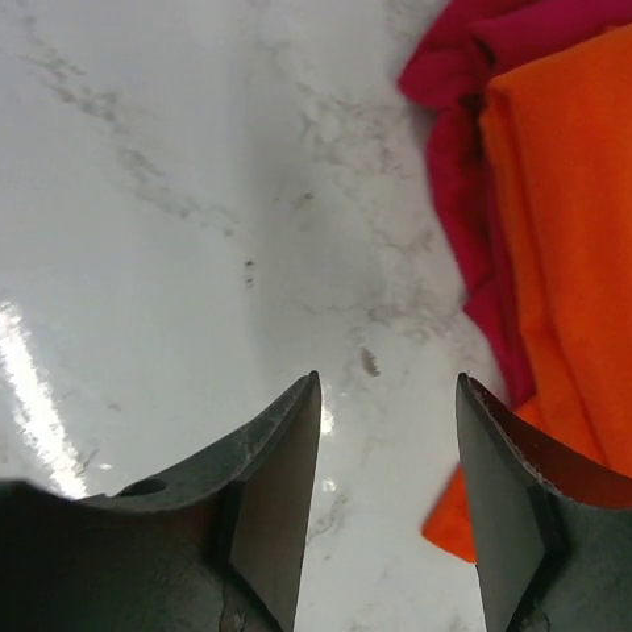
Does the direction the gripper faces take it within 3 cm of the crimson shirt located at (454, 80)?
No.
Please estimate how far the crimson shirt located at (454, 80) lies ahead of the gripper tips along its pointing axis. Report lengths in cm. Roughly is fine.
8
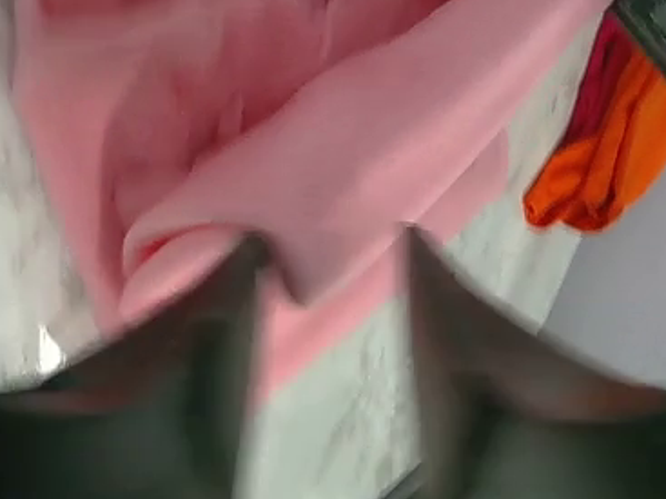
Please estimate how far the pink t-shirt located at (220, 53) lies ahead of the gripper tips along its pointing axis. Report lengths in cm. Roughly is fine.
7
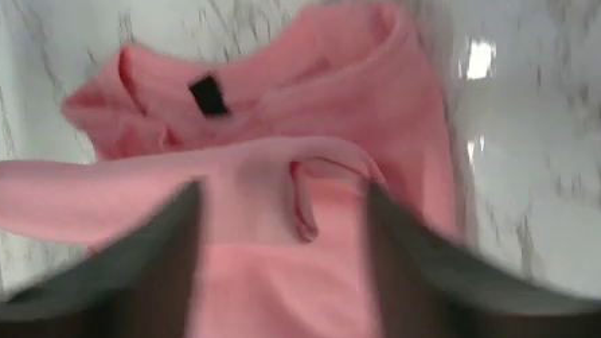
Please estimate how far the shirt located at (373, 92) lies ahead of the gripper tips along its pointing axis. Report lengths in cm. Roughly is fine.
5
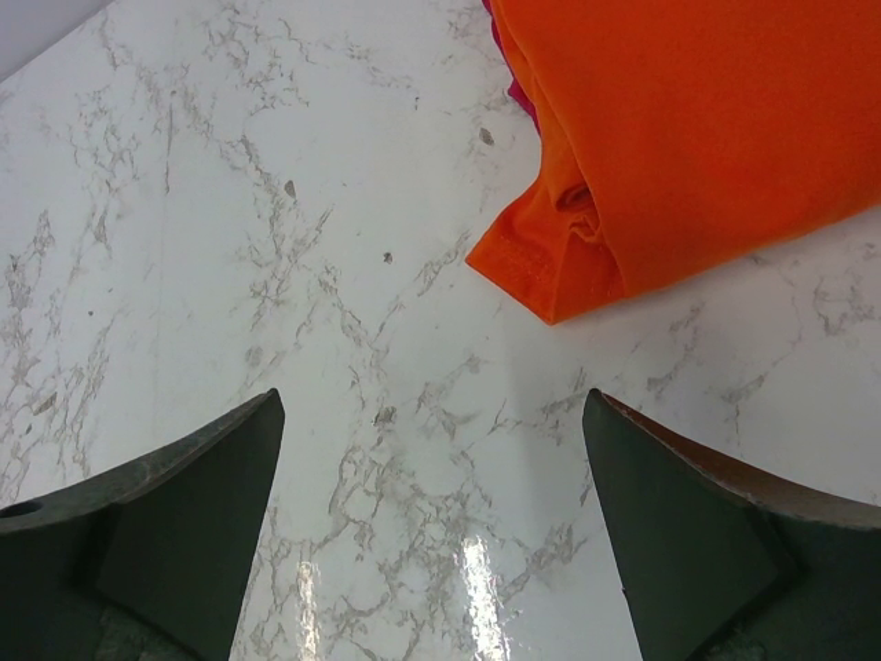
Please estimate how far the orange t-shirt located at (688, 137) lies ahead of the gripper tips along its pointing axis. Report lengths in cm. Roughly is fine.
8
